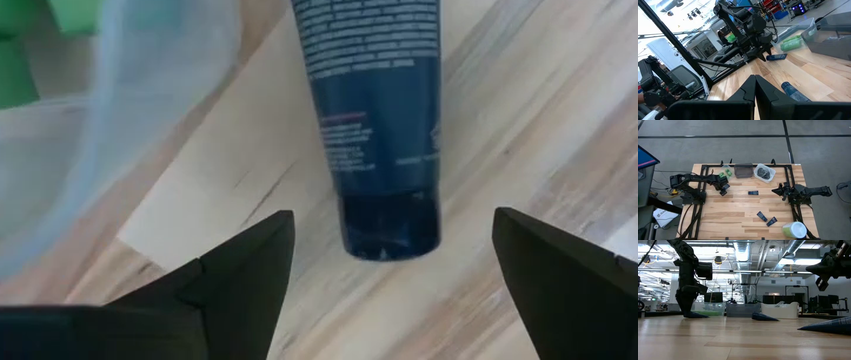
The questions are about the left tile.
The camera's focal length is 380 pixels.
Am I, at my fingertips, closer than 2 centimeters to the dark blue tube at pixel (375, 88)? no
